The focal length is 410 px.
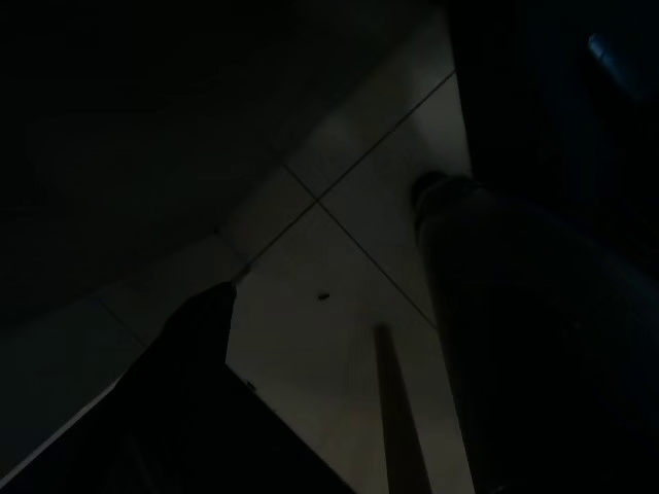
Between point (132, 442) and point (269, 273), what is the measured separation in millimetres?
583

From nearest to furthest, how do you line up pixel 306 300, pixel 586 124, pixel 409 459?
1. pixel 409 459
2. pixel 586 124
3. pixel 306 300

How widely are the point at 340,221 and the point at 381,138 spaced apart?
0.133 metres

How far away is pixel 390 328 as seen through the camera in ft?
2.102

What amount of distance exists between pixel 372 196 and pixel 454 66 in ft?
0.653

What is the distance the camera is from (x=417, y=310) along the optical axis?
2.068 feet

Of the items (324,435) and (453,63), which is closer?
(453,63)

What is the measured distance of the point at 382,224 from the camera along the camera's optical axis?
1.993ft

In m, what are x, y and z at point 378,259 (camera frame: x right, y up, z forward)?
(0.073, -0.018, 0.622)

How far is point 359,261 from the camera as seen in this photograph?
2.051 ft

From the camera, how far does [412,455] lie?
0.383 m

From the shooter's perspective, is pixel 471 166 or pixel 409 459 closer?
pixel 409 459

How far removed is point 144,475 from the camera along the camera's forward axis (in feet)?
0.200

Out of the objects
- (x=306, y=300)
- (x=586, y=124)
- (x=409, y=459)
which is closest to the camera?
(x=409, y=459)

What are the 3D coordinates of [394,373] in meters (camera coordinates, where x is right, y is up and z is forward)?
(0.084, -0.161, 0.530)

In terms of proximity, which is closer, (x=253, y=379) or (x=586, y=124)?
(x=586, y=124)

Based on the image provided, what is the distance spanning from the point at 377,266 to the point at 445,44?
312 mm

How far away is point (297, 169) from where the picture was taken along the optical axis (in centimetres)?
59.3

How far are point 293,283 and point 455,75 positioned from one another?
37.0 centimetres

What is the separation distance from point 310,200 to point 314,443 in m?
0.420

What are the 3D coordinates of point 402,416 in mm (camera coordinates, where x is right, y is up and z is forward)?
(76, -177, 430)

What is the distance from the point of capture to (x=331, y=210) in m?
0.609

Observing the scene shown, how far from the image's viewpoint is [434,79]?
532 mm
